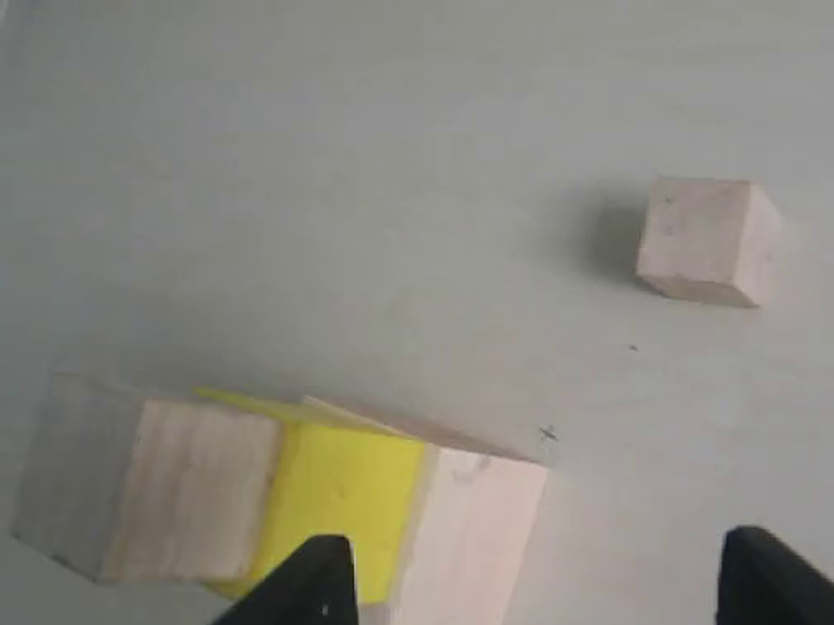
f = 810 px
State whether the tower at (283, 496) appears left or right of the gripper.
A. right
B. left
B. left
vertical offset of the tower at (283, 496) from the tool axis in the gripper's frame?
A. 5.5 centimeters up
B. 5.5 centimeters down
B. 5.5 centimeters down
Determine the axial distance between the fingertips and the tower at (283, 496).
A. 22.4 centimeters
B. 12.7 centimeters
B. 12.7 centimeters
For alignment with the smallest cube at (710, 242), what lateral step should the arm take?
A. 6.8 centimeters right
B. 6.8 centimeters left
A. 6.8 centimeters right
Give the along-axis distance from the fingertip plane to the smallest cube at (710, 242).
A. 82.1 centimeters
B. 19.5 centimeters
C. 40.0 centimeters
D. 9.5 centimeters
B. 19.5 centimeters
